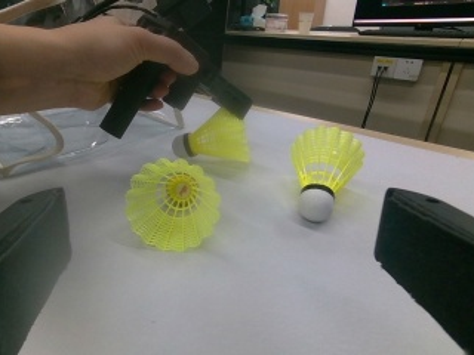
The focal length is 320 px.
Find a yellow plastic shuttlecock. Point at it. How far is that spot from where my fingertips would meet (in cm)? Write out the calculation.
Where the fingertips would meet: at (218, 201), depth ≈ 11.2 cm
Yellow plastic shuttlecock: at (174, 197), depth ≈ 26.0 cm
Forward = object depth − fingertip depth = 26.0 − 11.2 = 14.8 cm
Right of the fingertips ≈ -2.4 cm
Down from the fingertips ≈ 0.8 cm
Distance = √(forward² + right² + down²) = √(14.8² + (-2.4)² + 0.8²) = 15.0 cm
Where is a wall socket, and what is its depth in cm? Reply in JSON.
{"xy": [402, 67], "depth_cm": 134.2}
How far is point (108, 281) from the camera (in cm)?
20.0
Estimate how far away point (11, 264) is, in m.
0.061
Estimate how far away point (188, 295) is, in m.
0.190
